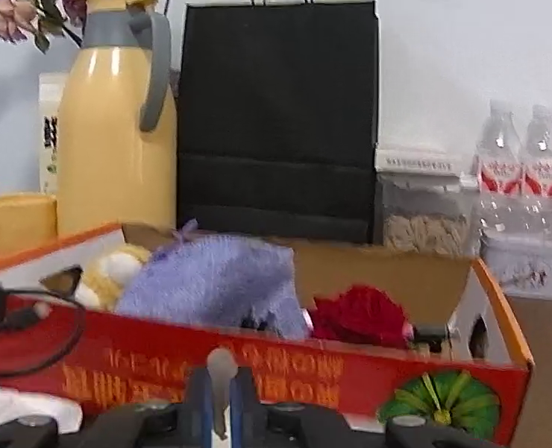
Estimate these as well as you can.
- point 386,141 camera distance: 0.74 m.
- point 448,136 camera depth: 0.72 m.
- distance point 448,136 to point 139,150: 0.41 m.
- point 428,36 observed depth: 0.70 m.
